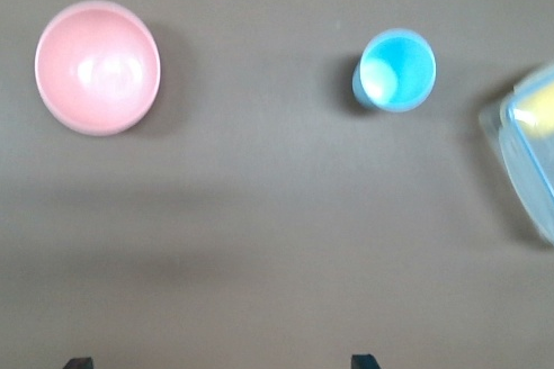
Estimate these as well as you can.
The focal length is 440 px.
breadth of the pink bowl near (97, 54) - 5.3 inches
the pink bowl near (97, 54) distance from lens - 19.6 inches
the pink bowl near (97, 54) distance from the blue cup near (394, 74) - 13.6 inches
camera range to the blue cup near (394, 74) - 20.1 inches
